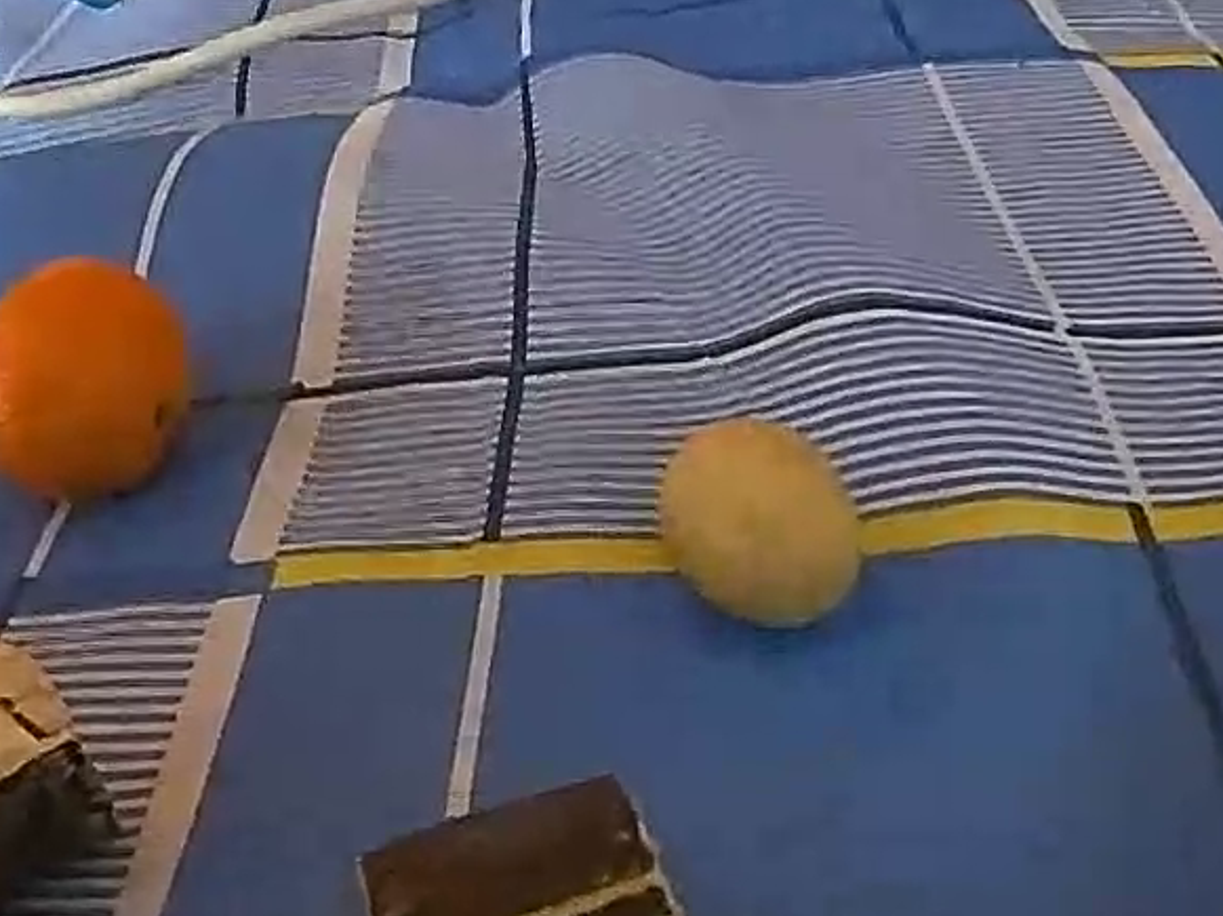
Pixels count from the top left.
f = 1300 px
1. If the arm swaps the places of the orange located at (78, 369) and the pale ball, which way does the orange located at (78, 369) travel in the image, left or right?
Right
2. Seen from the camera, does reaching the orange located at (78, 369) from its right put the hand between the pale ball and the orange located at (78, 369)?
Yes
